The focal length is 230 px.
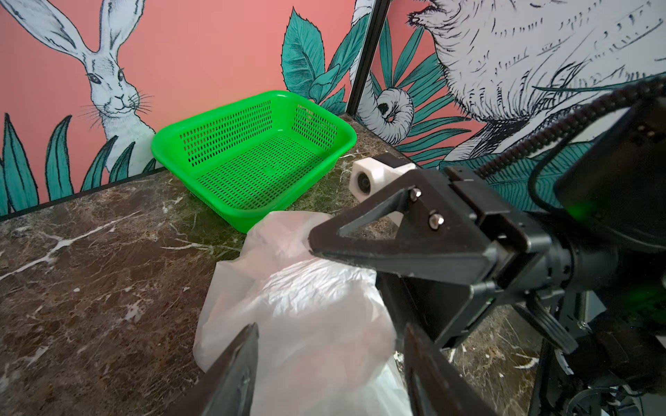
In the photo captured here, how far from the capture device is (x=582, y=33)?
44.7cm

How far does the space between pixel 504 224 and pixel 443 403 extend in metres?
0.090

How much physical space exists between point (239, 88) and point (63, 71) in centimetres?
28.7

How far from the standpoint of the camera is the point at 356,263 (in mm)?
112

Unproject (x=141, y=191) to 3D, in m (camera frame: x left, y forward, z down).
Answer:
(0.352, 0.443, -0.019)

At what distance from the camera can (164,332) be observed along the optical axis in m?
0.309

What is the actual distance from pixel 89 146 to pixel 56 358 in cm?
31.7

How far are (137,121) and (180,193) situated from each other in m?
0.147

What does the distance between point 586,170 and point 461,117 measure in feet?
1.988

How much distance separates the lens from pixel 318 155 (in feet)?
2.064

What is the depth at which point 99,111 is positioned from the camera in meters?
0.396

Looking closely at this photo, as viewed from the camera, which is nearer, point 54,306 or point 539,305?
point 539,305

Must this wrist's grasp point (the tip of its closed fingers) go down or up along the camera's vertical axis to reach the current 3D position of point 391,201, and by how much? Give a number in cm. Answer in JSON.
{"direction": "up", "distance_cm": 5.0}

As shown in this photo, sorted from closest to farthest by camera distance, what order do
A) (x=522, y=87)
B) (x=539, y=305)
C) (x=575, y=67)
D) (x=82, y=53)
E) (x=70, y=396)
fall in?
(x=539, y=305) → (x=70, y=396) → (x=82, y=53) → (x=575, y=67) → (x=522, y=87)

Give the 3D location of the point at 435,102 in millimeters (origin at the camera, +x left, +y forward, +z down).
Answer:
(-318, 685, -273)

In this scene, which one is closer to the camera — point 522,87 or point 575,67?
point 575,67

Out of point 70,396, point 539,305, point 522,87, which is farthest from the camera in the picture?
point 522,87

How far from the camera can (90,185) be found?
1.464 ft

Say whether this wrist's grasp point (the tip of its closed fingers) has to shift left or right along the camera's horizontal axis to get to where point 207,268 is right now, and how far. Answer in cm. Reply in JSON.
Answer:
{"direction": "left", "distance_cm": 19.2}

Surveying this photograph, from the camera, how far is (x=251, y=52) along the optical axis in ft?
1.722

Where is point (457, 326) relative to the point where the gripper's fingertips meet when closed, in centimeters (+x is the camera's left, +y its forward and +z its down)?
(-7.2, 3.5, 1.5)

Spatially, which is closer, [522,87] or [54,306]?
[54,306]

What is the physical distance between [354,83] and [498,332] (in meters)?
0.771

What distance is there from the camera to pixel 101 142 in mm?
421

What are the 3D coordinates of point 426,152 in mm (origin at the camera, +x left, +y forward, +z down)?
(-324, 761, -152)

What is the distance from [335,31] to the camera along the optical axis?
2.138 feet

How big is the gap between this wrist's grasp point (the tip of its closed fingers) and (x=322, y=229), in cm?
4.6
